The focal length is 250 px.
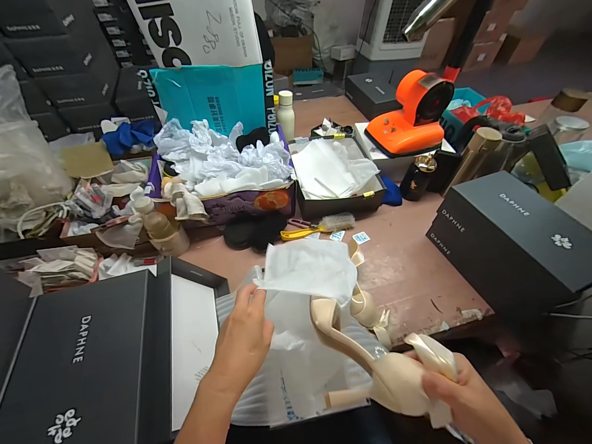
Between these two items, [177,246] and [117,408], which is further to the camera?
[177,246]

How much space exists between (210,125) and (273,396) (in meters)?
0.757

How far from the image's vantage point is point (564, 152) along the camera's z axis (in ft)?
2.810

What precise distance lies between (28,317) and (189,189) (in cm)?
40.5

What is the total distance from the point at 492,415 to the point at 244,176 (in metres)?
0.660

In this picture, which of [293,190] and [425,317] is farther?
[293,190]

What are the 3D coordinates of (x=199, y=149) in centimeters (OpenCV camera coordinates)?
(-28.3, -21.2, 73.1)

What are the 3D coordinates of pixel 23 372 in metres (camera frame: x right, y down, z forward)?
(-0.402, 0.222, 0.369)

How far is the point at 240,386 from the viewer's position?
0.945ft

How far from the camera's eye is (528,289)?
0.527 meters

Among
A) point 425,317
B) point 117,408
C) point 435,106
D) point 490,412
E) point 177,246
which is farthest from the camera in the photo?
point 435,106

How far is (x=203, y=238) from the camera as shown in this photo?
0.746 m

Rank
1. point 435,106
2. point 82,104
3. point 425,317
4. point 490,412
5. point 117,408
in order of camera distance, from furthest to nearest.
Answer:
point 82,104 > point 435,106 > point 425,317 > point 117,408 > point 490,412

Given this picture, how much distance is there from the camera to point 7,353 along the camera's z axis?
37.0cm

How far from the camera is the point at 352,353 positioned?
0.327m

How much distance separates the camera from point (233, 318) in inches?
12.89

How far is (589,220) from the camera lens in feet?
2.133

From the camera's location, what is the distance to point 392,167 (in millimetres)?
865

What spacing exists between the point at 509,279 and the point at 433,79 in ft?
1.882

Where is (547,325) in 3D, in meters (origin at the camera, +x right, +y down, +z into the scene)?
(0.717, 0.296, 0.713)

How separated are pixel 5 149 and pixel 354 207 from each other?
924 mm

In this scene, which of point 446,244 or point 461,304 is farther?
point 446,244

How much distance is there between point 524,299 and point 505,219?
17.9 centimetres
